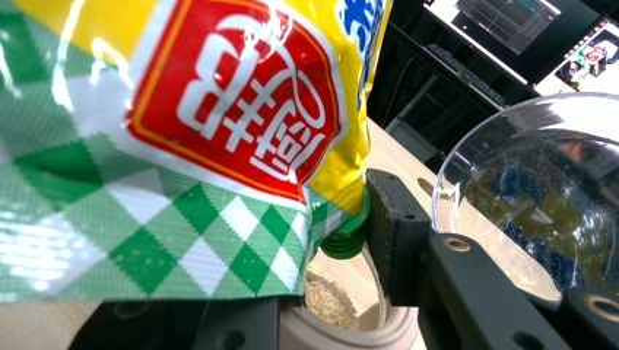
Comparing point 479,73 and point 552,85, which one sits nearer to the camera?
point 552,85

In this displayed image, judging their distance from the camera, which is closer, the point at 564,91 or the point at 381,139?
the point at 381,139

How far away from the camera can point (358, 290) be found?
0.805 ft

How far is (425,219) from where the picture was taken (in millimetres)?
81

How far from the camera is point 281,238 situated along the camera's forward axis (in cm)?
6.4

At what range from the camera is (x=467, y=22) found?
1.531 m

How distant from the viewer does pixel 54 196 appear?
3.7 centimetres

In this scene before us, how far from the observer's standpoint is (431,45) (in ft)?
5.100

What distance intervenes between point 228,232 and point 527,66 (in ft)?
6.098

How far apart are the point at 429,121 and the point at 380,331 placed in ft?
6.924

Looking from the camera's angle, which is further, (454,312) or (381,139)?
(381,139)

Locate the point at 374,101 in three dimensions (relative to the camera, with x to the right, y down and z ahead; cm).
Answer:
(42.3, -47.5, 204.3)

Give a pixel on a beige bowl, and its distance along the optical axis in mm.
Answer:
[394, 330], 81 mm

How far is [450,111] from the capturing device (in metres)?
1.946

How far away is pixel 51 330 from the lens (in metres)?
0.130

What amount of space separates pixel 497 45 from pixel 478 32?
0.361 feet

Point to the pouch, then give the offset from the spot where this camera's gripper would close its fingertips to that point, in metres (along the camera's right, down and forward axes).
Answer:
(181, 131), offset (-0.028, -0.013, -0.065)

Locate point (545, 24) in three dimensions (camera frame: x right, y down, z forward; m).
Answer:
(1.072, -0.686, 1.428)

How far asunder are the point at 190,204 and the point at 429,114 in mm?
2143
